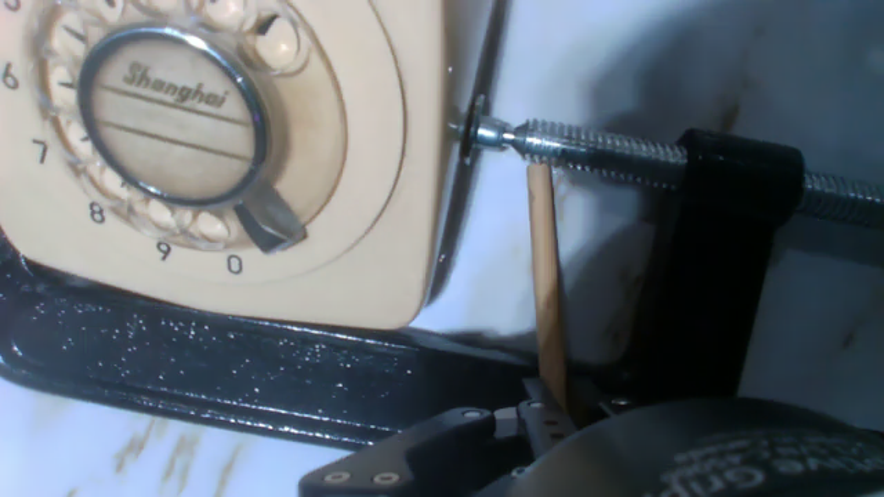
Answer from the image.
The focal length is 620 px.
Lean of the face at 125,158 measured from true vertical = 64 deg
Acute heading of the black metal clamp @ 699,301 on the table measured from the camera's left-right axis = 81 deg
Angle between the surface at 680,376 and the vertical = 83 deg
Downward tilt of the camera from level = 86 deg
